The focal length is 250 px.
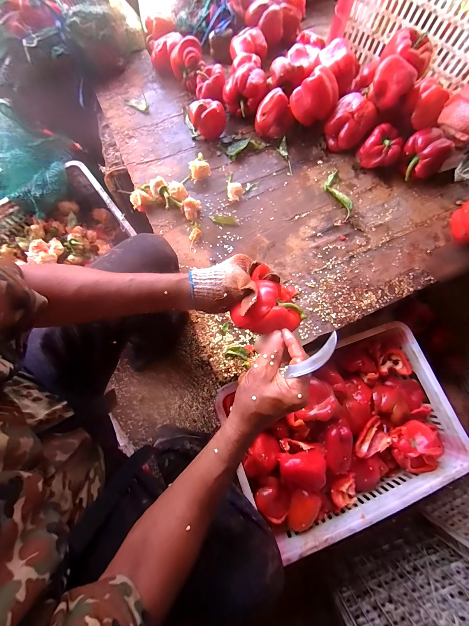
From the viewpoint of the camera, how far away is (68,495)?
34.8 centimetres

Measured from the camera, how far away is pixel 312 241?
23.13 inches

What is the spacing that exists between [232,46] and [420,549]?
4.758 feet

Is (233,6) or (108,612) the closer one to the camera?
(108,612)

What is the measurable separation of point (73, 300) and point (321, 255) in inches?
19.66

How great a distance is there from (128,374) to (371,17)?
1.209 meters

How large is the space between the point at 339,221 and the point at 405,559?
2.896 feet

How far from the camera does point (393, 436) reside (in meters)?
0.588

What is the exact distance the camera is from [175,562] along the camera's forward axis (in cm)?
27.5

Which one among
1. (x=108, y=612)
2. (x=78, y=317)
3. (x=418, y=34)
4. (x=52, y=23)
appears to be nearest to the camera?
(x=108, y=612)

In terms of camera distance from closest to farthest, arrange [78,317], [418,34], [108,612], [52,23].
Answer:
1. [108,612]
2. [78,317]
3. [418,34]
4. [52,23]

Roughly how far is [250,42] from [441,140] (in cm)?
56.2

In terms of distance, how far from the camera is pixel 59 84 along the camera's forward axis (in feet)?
2.423

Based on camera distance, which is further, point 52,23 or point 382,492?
point 52,23

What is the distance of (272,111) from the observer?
61.0cm

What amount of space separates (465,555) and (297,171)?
3.383 ft

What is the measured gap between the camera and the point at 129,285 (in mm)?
340

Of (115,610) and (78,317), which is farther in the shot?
(78,317)

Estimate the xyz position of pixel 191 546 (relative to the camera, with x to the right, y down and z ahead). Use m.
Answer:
(-0.050, 0.267, 0.284)

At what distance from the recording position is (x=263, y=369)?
0.302m

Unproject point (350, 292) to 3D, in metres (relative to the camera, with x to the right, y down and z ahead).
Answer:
(0.262, -0.046, 0.561)

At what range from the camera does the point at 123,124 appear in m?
0.665

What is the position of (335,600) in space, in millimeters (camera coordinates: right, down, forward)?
(250, 710, 612)
